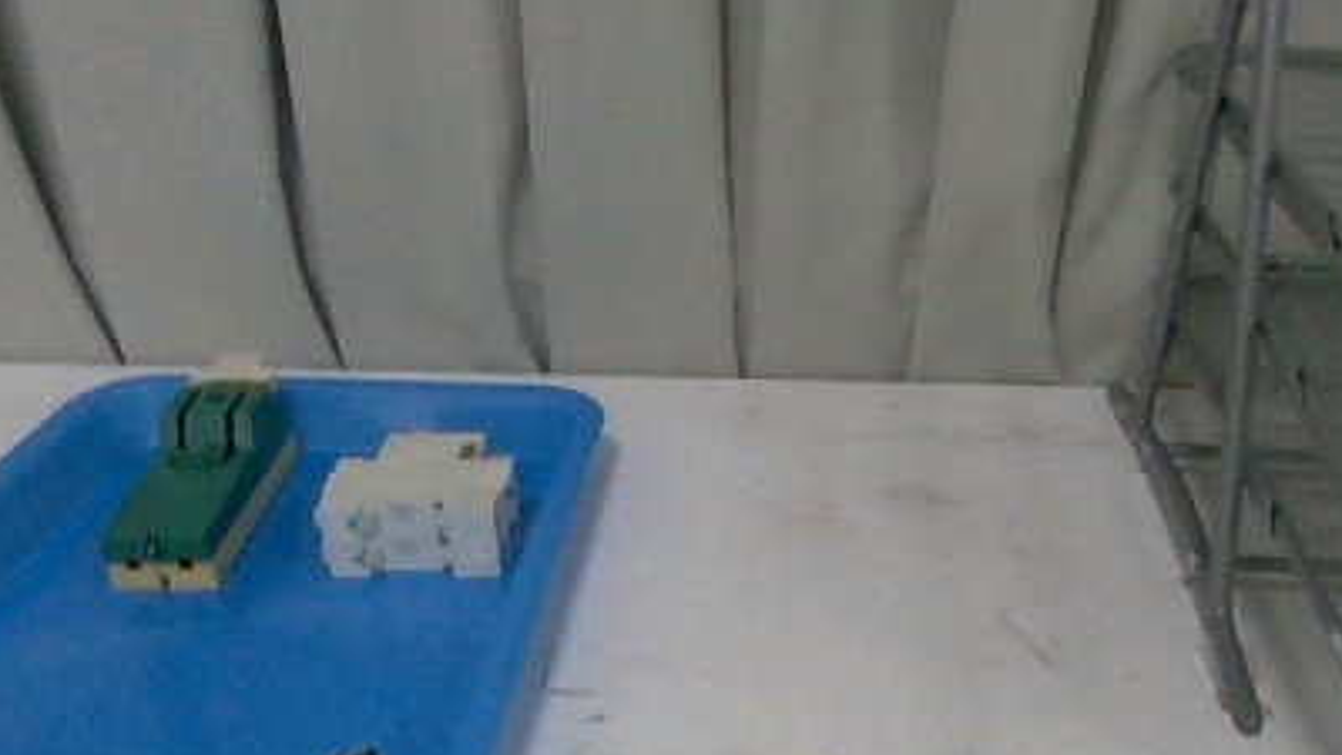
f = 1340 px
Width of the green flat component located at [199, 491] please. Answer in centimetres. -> Roughly 5.7 cm.
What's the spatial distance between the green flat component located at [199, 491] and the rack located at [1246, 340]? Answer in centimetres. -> That's roughly 44.7 cm.
